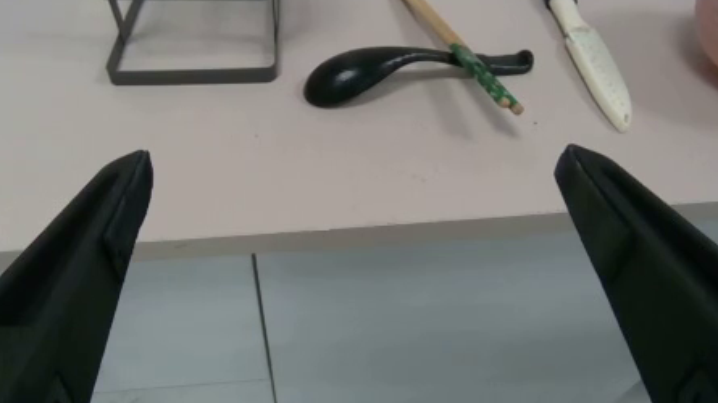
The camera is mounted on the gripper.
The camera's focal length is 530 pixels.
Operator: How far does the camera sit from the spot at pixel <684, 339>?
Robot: 8.7cm
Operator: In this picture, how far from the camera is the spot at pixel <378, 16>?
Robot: 41.9cm
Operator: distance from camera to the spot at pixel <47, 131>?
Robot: 31.1cm
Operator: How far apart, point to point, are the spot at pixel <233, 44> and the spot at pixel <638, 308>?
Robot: 34.3cm
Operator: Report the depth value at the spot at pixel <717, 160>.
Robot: 32.8cm
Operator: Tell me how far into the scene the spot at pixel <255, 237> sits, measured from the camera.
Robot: 26.7cm
